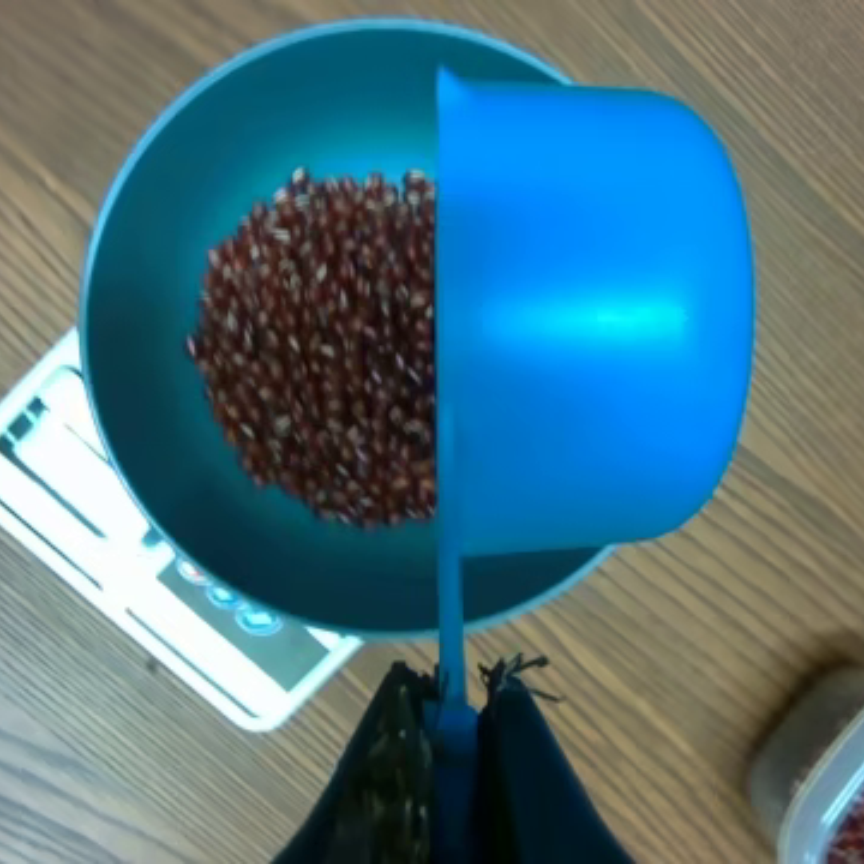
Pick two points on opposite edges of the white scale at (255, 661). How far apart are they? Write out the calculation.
True size ~ 15.4 cm
Opposite edges: (5, 398), (306, 698)
Size in the image = sqrt((306 - 5)**2 + (698 - 398)**2) = 425 px
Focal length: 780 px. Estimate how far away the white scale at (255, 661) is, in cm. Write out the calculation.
Distance from the camera = focal length * true size / size in the image = 780 * 15.4 / 425 = 28.3 cm
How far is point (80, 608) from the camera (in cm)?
29.7
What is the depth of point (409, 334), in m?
0.26
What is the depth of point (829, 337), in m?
0.34
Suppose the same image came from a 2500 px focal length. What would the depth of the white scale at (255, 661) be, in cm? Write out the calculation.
Distance from the camera = focal length * true size / size in the image = 2500 * 15.4 / 425 = 90.6 cm
